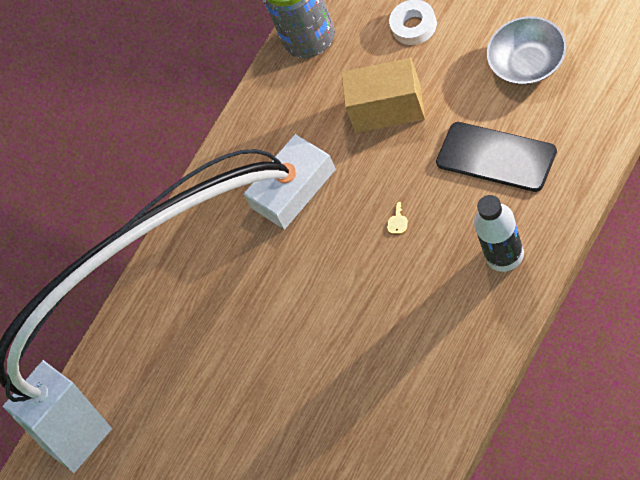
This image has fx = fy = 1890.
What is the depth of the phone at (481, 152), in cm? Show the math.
Real size ≈ 15.3 cm
Endpoints: (443, 143), (549, 169)
Size in pixels = √((549 - 443)² + (169 - 143)²) = 109 px
Depth = focal length × real size / size in pixels = 1890 × 15.3 / 109 = 265.3 cm
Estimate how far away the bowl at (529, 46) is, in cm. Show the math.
Real size ≈ 10.6 cm
Endpoints: (500, 76), (553, 23)
Size in pixels = √((553 - 500)² + (76 - 23)²) = 75 px
Depth = focal length × real size / size in pixels = 1890 × 10.6 / 75 = 267.1 cm
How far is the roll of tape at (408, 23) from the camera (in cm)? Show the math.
Real size ≈ 6.3 cm
Endpoints: (391, 29), (434, 15)
Size in pixels = √((434 - 391)² + (29 - 15)²) = 45 px
Depth = focal length × real size / size in pixels = 1890 × 6.3 / 45 = 264.6 cm
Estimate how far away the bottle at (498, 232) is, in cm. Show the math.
Real size ≈ 5.0 cm
Endpoints: (479, 239), (516, 226)
Size in pixels = √((516 - 479)² + (239 - 226)²) = 39 px
Depth = focal length × real size / size in pixels = 1890 × 5.0 / 39 = 242.3 cm
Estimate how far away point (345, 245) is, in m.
2.547
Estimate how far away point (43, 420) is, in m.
2.356
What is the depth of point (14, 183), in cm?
387.4
